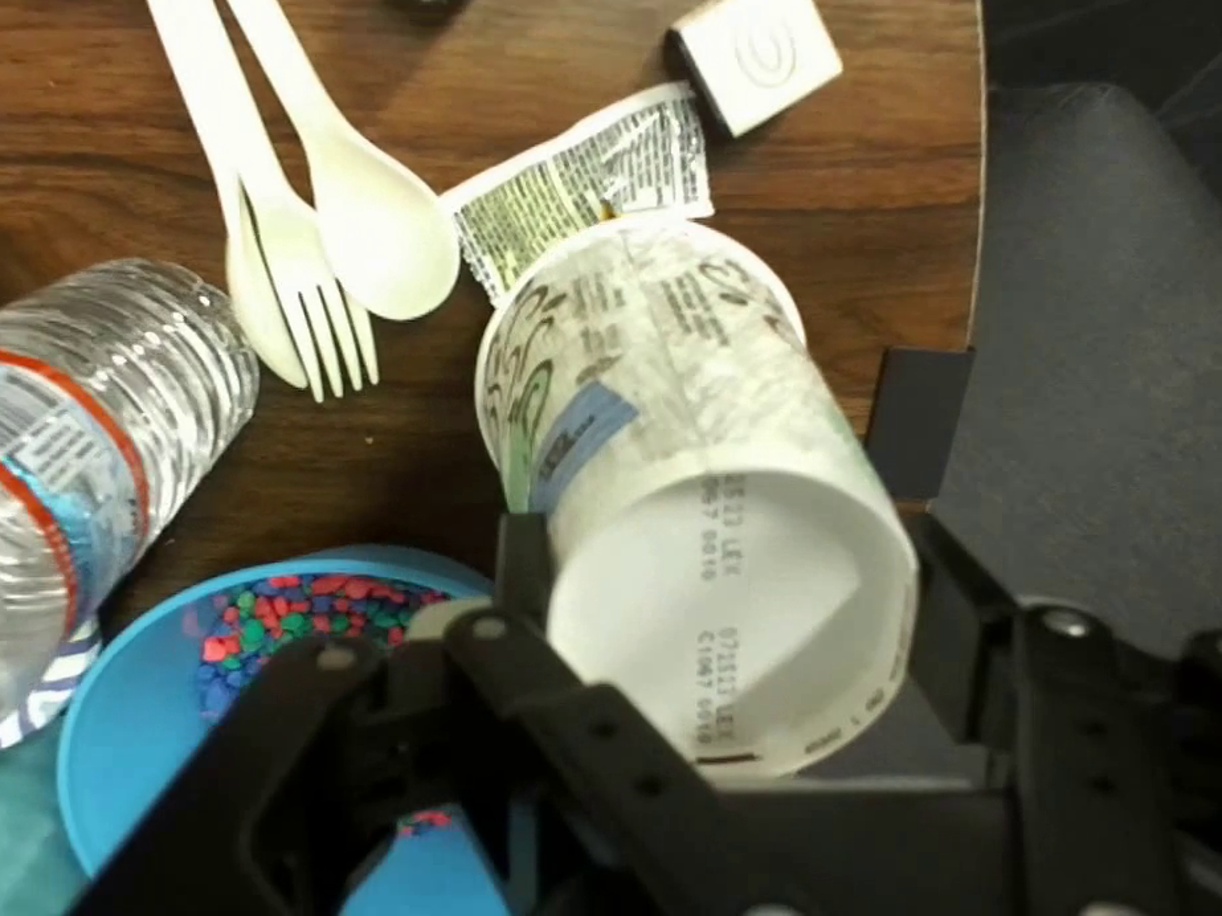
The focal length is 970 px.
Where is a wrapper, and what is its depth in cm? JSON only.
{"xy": [589, 174], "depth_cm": 28.2}
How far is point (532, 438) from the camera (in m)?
0.18
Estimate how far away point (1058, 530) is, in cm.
107.9
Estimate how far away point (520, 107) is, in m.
0.28
